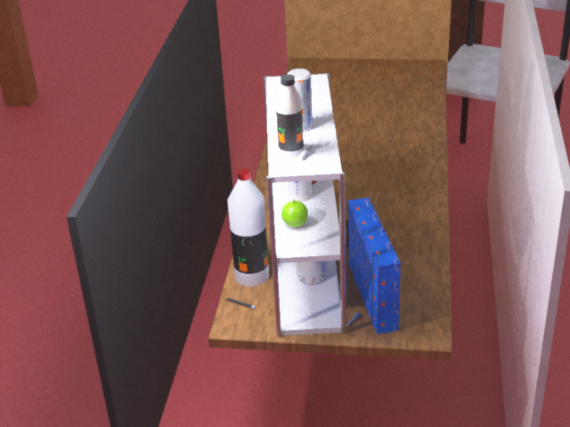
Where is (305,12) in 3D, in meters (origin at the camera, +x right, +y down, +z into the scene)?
(0.075, -0.716, 3.385)

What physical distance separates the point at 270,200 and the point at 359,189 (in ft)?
2.51

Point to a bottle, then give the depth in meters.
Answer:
[289,118], 1.985 meters

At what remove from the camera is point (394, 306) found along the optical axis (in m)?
2.17

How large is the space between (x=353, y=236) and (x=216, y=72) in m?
1.35

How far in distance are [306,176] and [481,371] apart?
50.15 inches

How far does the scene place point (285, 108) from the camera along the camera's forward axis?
1.97m

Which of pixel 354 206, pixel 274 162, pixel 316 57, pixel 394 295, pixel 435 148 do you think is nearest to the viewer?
pixel 274 162

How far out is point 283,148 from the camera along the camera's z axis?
6.659ft

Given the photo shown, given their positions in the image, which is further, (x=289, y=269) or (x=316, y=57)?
(x=316, y=57)

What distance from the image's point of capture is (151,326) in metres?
2.71

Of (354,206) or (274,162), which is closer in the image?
(274,162)

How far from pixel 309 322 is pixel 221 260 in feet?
4.29

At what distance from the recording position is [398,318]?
2196 mm

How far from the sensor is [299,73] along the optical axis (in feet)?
6.80

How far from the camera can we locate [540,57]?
2373mm

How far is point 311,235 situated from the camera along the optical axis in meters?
2.16

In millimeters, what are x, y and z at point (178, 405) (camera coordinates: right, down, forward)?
(-326, 587, 2903)
